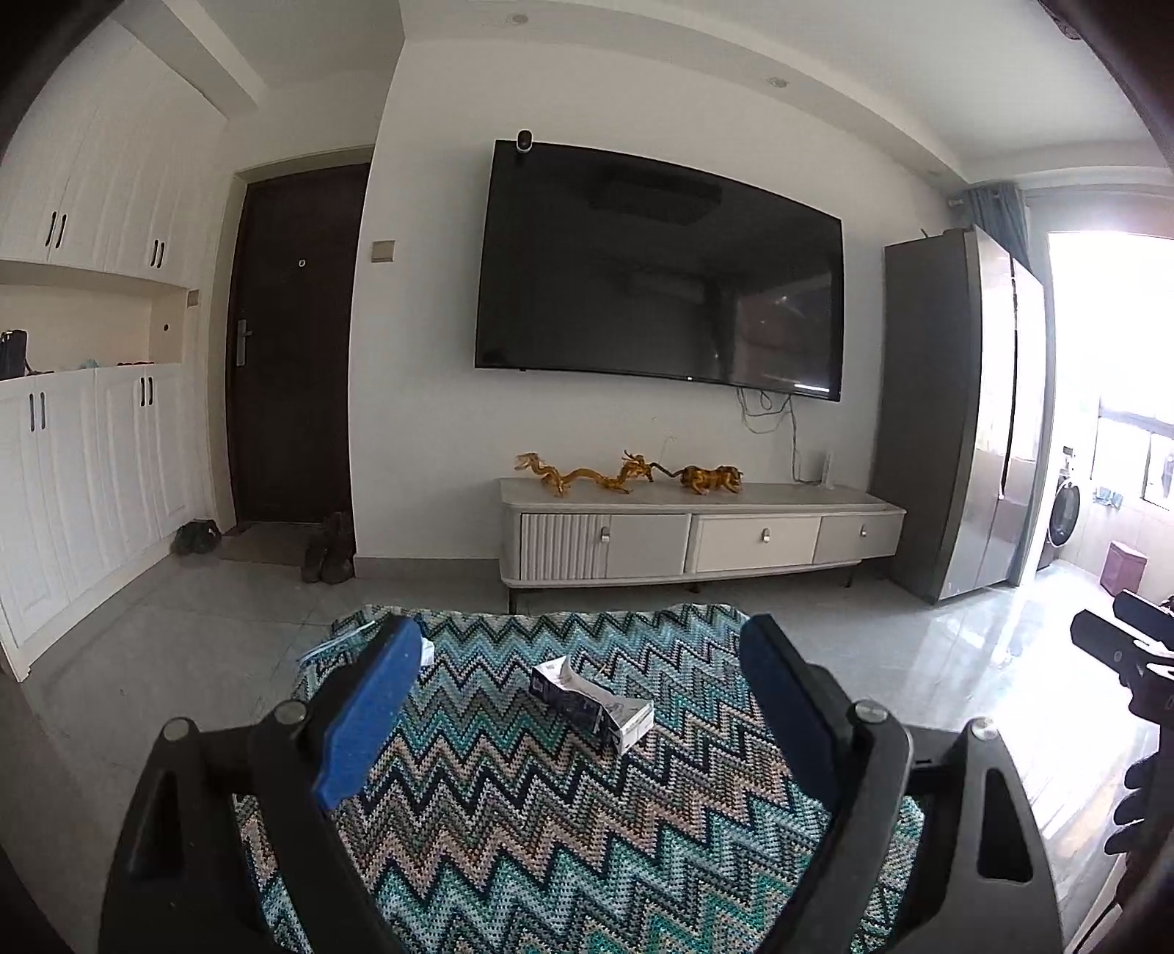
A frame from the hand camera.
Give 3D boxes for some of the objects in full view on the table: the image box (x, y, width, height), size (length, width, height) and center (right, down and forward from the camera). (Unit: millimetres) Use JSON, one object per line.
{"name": "white tissue box", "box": [530, 656, 125, 99], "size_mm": [125, 48, 37], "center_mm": [3, 228, 409]}

